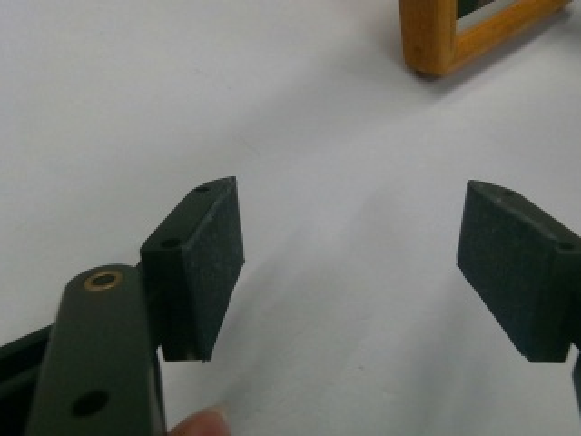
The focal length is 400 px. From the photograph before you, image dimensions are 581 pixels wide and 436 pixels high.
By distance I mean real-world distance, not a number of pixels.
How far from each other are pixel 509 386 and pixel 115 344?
0.109 m

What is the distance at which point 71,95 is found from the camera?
0.167 m

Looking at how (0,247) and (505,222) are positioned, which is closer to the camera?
(505,222)

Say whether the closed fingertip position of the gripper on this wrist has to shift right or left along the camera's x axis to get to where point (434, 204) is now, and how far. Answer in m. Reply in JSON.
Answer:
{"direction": "right", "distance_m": 0.039}

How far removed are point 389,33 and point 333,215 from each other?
4.35 inches

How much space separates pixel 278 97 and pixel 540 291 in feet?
0.428

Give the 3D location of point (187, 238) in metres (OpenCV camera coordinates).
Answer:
(-0.018, 0.004, 0.072)

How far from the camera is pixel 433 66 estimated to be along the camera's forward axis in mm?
166

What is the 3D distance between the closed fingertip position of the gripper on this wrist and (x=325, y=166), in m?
0.046

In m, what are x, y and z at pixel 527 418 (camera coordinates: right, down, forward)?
(0.068, 0.057, 0.106)

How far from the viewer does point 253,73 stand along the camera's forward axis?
176mm

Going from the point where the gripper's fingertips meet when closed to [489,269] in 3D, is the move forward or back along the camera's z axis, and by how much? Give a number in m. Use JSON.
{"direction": "back", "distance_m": 0.025}

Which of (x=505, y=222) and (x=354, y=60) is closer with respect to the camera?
(x=505, y=222)

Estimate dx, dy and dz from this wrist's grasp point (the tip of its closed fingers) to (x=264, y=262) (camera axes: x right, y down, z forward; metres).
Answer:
(-0.023, 0.019, 0.024)

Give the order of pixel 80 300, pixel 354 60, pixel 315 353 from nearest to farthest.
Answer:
pixel 80 300, pixel 315 353, pixel 354 60

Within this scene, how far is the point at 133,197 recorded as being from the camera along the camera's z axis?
143 millimetres

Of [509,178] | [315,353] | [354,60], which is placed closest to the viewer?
[315,353]

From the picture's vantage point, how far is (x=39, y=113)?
0.530 feet

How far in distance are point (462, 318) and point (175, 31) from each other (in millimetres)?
174

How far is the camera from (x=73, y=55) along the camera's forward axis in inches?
7.02

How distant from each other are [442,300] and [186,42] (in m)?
0.156

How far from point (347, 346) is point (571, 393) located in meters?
0.068

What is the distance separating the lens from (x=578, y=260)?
0.064 meters

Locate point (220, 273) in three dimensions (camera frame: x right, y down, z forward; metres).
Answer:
(-0.015, 0.012, 0.085)

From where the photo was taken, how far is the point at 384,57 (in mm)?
183

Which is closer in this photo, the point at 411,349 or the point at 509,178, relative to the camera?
the point at 411,349

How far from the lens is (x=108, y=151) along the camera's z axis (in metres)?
0.153
